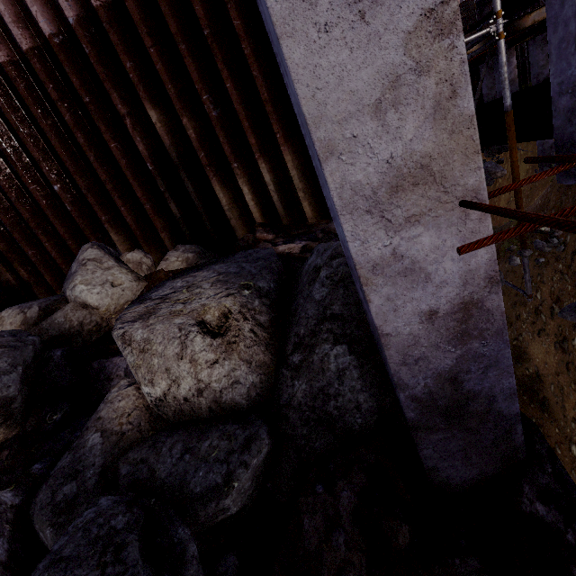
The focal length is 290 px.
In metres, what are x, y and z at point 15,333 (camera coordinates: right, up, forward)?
(-3.12, -0.52, 3.30)

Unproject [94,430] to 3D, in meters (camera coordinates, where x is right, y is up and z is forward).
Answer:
(-1.67, -1.23, 2.49)

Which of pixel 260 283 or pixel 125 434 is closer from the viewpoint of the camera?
pixel 125 434

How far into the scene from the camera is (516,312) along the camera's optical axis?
124 inches

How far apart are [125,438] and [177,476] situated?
67 centimetres

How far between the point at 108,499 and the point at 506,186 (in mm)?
2812

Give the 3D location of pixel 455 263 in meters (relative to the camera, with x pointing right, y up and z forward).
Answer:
(0.77, 0.11, 1.32)

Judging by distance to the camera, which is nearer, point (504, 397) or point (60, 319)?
point (504, 397)

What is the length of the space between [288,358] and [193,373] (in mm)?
818

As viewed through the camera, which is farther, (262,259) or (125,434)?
(262,259)

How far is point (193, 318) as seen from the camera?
8.48 ft

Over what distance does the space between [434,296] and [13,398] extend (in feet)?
12.7

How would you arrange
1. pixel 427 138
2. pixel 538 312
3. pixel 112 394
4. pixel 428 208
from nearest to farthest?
1. pixel 427 138
2. pixel 428 208
3. pixel 112 394
4. pixel 538 312

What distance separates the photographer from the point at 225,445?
2.22 m

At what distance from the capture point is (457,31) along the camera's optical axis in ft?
3.31

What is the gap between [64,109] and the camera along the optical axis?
5.26 m

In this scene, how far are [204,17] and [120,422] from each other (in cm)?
598

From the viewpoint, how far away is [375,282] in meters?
1.37

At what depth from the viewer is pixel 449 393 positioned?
5.28 ft

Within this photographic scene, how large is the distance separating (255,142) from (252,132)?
0.17m

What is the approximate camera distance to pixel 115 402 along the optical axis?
265 centimetres

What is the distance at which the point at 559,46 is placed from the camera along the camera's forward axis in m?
5.21

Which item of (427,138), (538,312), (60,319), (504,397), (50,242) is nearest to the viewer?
(427,138)
